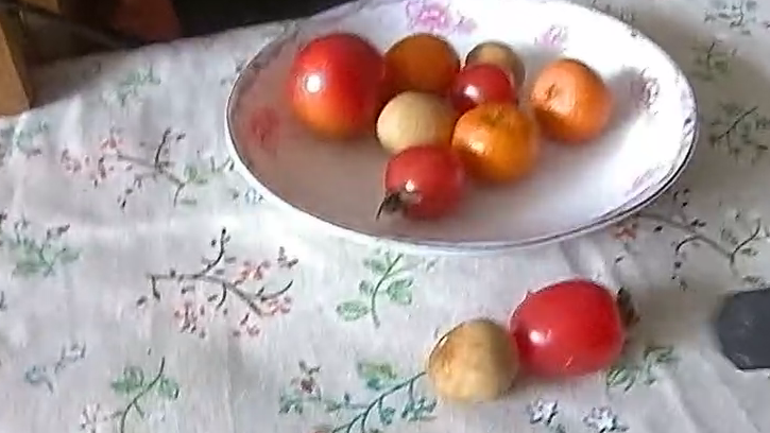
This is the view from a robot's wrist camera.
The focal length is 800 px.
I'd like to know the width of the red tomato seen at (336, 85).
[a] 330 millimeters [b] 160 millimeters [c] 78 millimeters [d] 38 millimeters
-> [d] 38 millimeters
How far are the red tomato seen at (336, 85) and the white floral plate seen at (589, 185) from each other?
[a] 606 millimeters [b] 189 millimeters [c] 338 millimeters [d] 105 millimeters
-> [d] 105 millimeters
